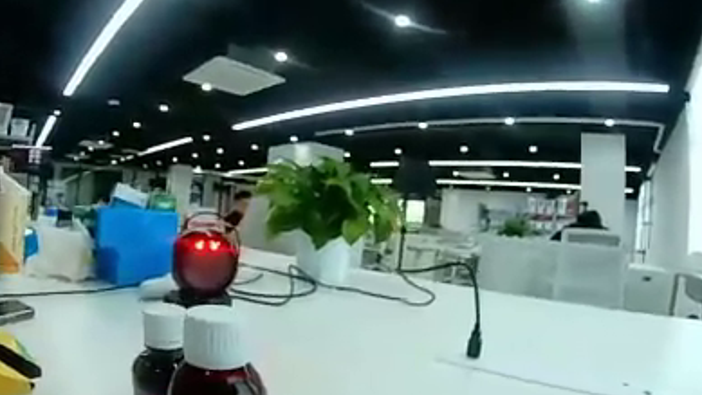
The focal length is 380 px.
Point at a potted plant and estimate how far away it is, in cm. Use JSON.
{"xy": [325, 201], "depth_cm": 87.1}
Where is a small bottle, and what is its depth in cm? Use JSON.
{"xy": [217, 394], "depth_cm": 14.6}
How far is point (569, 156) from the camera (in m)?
4.892
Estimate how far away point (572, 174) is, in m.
4.721
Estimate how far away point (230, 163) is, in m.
5.295
